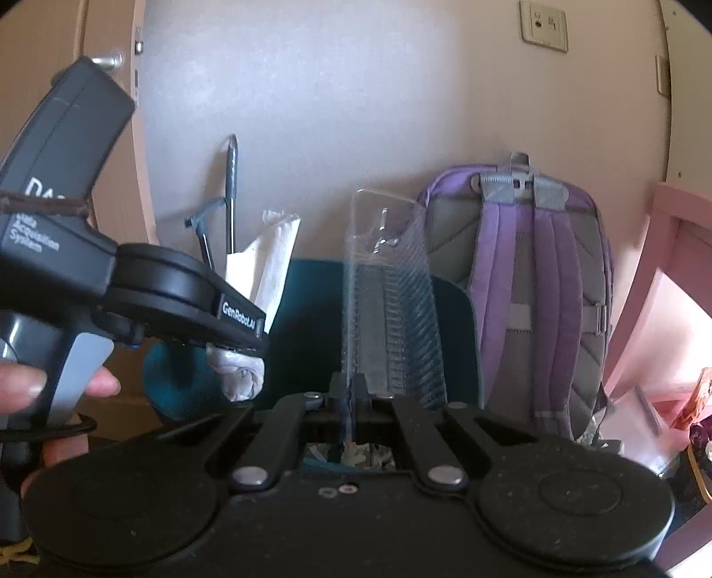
what is distance of the door located at (119, 170) to the camera
Options: 453 mm | 319 mm
453 mm
Distance of the purple backpack located at (534, 284) from camera < 200 mm?
Options: No | Yes
No
what is distance of the surface at (600, 118) to the camera
Options: 372 mm | 80 mm | 801 mm | 173 mm
372 mm
